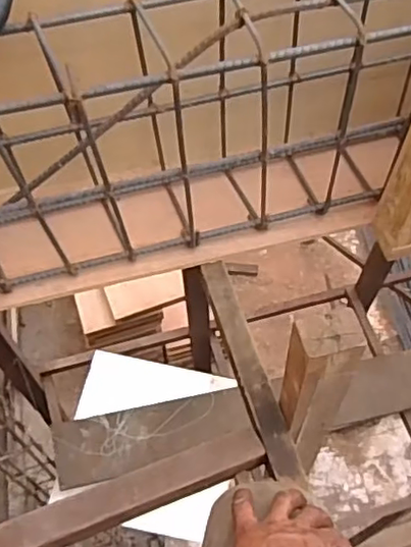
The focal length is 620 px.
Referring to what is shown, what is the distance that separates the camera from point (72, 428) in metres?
1.943

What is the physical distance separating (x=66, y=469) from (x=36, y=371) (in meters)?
0.373

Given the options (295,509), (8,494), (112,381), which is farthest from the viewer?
(112,381)

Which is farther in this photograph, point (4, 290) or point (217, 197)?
point (217, 197)

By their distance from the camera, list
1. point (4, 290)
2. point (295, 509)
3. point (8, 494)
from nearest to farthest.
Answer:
point (295, 509) < point (4, 290) < point (8, 494)

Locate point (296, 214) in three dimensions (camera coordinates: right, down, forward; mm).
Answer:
(144, -91, 974)

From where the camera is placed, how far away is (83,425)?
188.8cm

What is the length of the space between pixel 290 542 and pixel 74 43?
23.91 inches

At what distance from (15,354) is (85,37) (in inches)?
50.19

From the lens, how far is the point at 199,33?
0.803 m

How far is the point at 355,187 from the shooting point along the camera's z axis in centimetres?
100.2

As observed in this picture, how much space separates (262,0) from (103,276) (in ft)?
1.447

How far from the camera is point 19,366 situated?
1.854 metres

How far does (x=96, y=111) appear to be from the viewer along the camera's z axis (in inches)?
29.38

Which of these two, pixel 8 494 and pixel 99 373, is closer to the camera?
pixel 8 494

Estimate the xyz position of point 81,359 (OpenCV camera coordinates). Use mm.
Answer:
(-415, 291, 2114)

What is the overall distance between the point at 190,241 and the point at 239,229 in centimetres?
8.2

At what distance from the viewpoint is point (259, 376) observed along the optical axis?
870 millimetres

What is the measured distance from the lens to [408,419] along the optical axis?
6.254 feet

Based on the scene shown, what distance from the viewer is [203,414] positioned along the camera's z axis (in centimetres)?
194.7

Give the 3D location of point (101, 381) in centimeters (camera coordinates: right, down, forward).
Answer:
(-33.0, 35.0, 201.3)

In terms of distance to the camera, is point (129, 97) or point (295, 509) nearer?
point (295, 509)

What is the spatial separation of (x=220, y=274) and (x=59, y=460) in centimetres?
113.4
